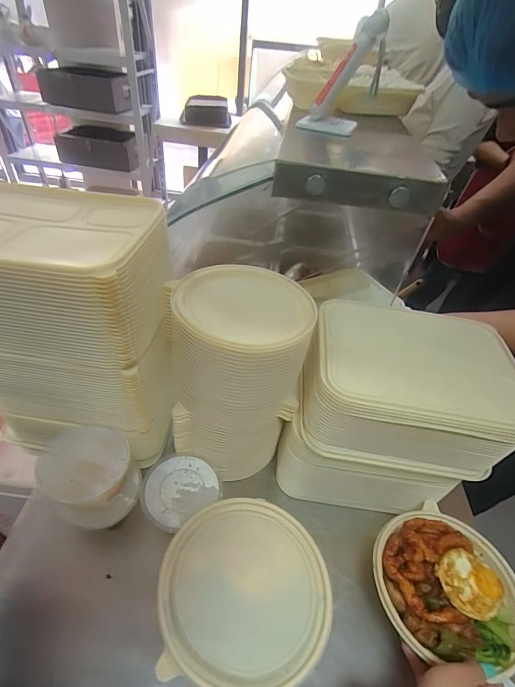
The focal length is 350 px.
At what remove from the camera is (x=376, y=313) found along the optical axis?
1.688 feet

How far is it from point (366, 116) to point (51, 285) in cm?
58.8

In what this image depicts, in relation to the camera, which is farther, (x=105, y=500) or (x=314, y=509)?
(x=314, y=509)

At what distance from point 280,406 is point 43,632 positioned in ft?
1.35

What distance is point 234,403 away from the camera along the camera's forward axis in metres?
0.43

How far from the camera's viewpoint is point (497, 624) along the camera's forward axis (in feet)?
1.30

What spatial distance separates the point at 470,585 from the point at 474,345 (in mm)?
294

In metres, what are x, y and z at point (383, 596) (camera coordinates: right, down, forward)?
(0.155, 0.314, 0.419)

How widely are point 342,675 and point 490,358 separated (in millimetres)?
427

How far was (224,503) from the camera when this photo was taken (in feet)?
1.32

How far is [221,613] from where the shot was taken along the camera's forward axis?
32.6 cm

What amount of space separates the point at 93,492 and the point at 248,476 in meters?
0.25

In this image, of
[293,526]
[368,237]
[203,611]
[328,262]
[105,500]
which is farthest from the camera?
[368,237]

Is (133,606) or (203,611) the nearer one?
(203,611)

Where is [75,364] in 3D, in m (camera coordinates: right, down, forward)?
(-0.218, 0.026, 0.399)

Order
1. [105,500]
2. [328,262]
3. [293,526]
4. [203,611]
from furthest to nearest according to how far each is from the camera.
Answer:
[328,262] → [105,500] → [293,526] → [203,611]

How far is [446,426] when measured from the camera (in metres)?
0.39

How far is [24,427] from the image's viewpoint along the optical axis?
502 millimetres

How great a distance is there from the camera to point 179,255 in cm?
106.4

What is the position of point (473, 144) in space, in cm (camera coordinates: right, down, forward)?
(62.5, -57.5, 110.6)

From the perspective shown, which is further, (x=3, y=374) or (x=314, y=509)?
(x=314, y=509)

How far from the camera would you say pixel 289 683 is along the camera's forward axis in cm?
29.4

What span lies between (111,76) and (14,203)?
2.40 m
